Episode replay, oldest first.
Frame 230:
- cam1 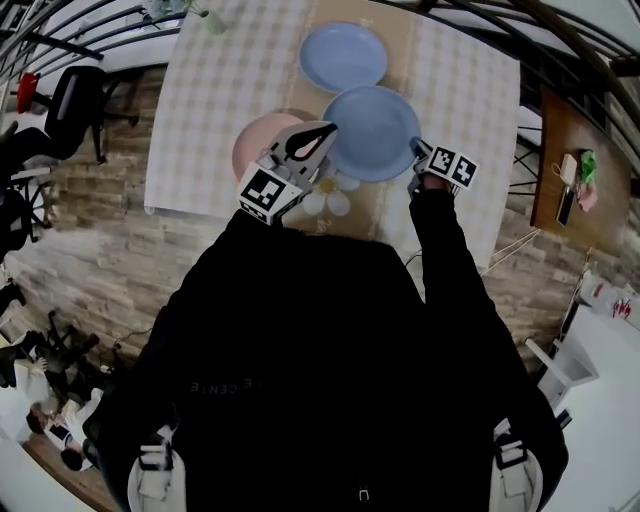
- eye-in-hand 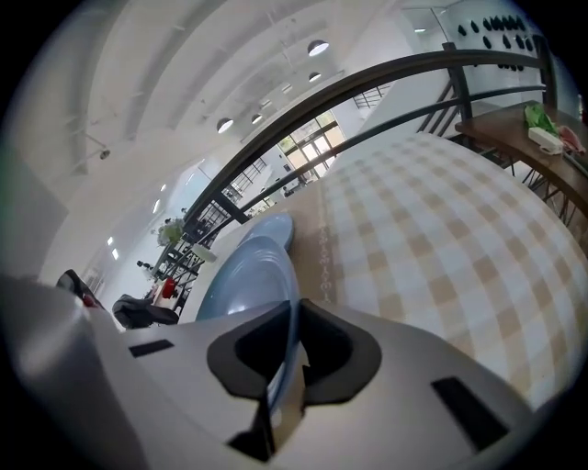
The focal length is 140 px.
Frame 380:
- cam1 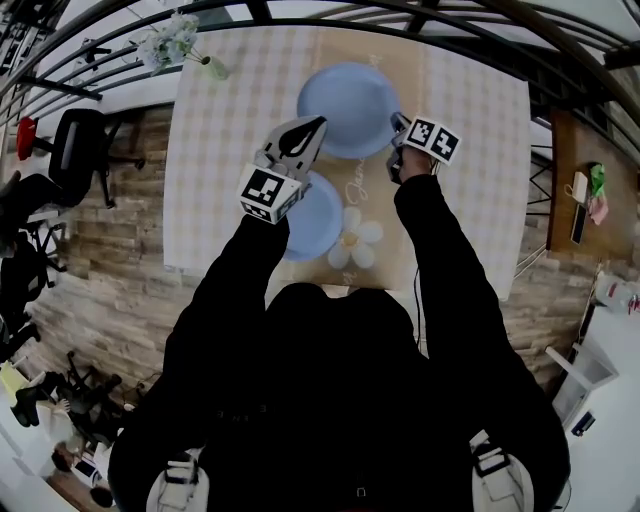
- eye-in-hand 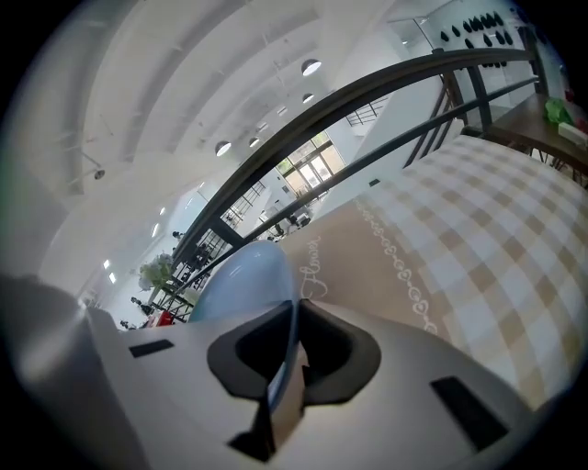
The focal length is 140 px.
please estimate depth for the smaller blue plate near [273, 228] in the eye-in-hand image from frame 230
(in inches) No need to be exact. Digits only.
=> 17
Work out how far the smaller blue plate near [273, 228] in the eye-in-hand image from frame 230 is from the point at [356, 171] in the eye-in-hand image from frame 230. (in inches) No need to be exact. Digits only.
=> 13
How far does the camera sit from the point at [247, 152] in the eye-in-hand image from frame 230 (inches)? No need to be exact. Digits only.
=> 21
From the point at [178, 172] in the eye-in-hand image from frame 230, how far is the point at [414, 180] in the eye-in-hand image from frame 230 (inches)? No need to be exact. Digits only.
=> 198
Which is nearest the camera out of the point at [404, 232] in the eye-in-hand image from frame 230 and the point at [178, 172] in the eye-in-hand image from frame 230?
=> point at [404, 232] in the eye-in-hand image from frame 230
